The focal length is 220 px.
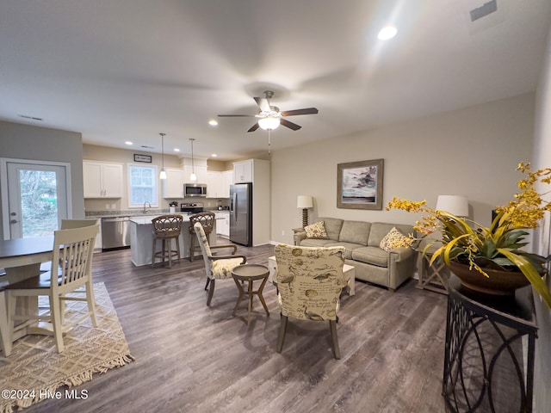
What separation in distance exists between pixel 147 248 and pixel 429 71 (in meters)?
5.28

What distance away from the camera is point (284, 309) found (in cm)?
205

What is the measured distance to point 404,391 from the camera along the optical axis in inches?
65.7

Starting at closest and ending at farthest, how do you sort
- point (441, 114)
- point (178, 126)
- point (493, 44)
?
point (493, 44) < point (441, 114) < point (178, 126)

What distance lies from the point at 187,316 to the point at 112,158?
5.40 metres

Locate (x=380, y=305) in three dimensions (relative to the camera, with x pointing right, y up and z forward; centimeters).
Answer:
(140, -130, 297)

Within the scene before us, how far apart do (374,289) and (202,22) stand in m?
3.82

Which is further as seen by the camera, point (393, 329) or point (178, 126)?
point (178, 126)

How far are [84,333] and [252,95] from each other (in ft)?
10.7

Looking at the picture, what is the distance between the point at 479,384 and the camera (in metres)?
1.71

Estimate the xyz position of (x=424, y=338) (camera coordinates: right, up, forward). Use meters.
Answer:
(1.50, -1.34, 2.27)

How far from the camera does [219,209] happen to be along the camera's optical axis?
8.16m

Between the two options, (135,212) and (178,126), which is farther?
(135,212)

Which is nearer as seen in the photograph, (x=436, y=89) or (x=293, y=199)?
(x=436, y=89)

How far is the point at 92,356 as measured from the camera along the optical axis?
6.52ft

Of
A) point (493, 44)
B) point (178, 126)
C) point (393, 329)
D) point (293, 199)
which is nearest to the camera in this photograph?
point (493, 44)

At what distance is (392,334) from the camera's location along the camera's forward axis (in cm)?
235

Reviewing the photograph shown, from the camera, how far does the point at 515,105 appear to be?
9.51 feet

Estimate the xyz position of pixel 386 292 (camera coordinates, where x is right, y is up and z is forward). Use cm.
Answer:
(164, -128, 333)

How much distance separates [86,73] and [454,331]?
13.4ft

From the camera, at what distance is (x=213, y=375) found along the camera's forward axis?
181 cm

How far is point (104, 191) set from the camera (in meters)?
5.82

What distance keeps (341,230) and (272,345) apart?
9.76 ft
